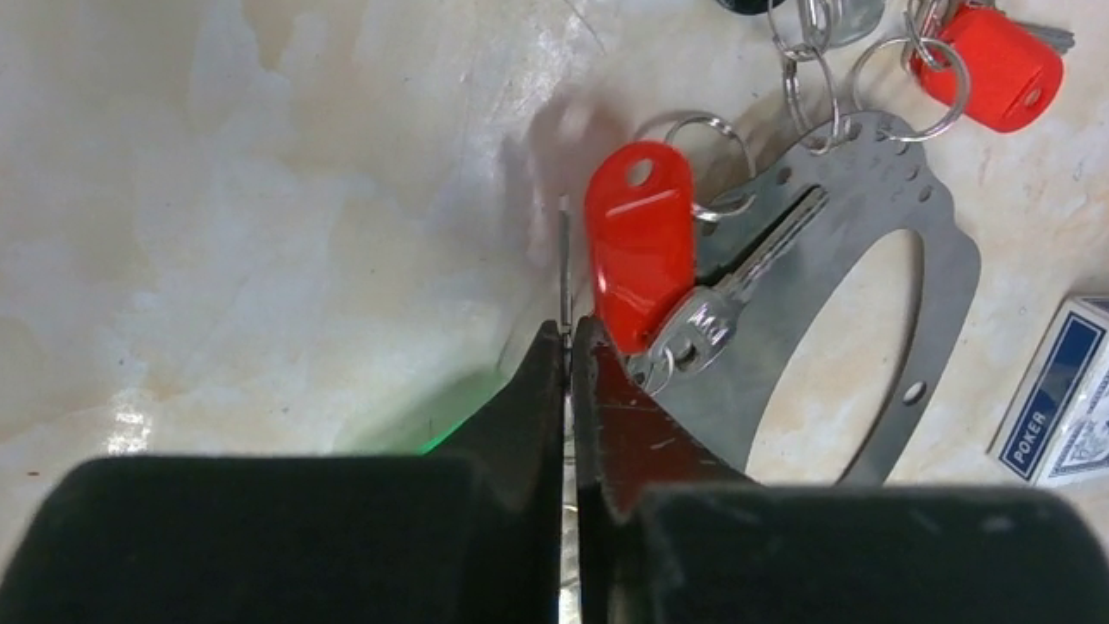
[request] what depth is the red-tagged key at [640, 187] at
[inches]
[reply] ~5.5 in
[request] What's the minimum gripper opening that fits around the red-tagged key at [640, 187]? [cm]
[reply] ~2.1 cm
